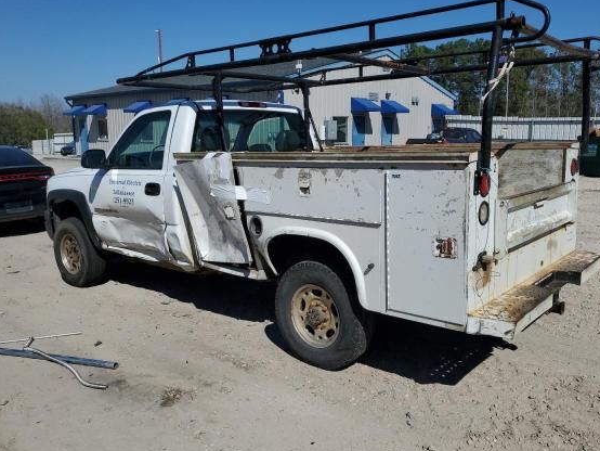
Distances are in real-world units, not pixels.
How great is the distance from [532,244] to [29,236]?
9.38 meters

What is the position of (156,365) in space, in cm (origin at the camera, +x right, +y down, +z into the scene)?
(-116, 113, 473)

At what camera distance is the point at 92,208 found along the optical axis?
258 inches

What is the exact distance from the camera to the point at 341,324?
4.28m

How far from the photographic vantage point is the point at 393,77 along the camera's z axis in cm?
562

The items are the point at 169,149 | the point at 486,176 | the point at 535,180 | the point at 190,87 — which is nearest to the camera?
the point at 486,176

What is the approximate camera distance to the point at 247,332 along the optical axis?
17.9 ft

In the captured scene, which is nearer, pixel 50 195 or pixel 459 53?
pixel 459 53

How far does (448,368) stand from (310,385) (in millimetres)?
1105

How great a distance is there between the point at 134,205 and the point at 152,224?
0.98 ft

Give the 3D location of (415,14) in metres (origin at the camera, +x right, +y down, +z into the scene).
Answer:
(0.78, -1.42, 3.97)

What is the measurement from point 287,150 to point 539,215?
2702mm

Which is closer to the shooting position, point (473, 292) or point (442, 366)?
point (473, 292)

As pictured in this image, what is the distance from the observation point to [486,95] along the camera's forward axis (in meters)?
3.36

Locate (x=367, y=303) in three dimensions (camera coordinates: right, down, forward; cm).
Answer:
(47, 53, 401)

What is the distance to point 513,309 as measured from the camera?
3646 mm

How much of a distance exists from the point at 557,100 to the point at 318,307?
57937mm

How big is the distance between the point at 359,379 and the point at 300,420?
2.34 feet

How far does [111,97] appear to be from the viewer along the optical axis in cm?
3356

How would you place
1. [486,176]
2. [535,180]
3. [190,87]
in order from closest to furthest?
1. [486,176]
2. [535,180]
3. [190,87]

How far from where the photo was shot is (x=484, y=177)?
3.52 m

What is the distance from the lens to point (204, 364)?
186 inches
